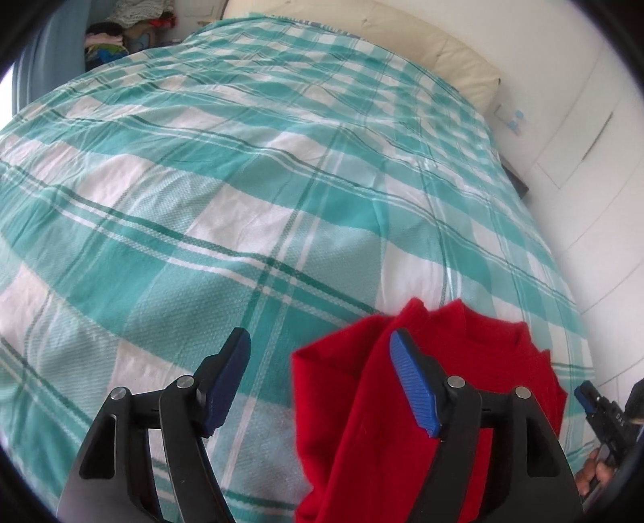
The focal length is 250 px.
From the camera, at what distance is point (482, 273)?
11.35 inches

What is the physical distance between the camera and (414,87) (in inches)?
32.88

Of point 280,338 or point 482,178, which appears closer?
point 280,338

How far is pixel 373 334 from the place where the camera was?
184mm

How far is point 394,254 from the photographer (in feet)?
0.808

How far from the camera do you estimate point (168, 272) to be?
6.29 inches

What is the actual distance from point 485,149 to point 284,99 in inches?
33.82

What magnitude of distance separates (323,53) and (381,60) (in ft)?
0.866

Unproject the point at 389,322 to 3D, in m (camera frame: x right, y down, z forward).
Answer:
(0.059, 0.046, 0.200)

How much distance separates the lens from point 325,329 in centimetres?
18.0

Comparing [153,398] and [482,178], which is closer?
[153,398]

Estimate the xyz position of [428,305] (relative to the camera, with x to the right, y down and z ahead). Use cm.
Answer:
(10.7, 3.8, 22.6)

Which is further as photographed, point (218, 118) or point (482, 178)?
point (482, 178)

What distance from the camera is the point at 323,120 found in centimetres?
41.6

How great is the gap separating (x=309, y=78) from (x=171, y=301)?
775mm

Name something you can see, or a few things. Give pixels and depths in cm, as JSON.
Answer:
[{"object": "red sweater", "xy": [362, 423], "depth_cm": 14.3}, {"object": "teal checked bedspread", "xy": [242, 201], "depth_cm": 22.4}]

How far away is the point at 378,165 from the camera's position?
14.58 inches

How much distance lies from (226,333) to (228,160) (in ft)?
0.648
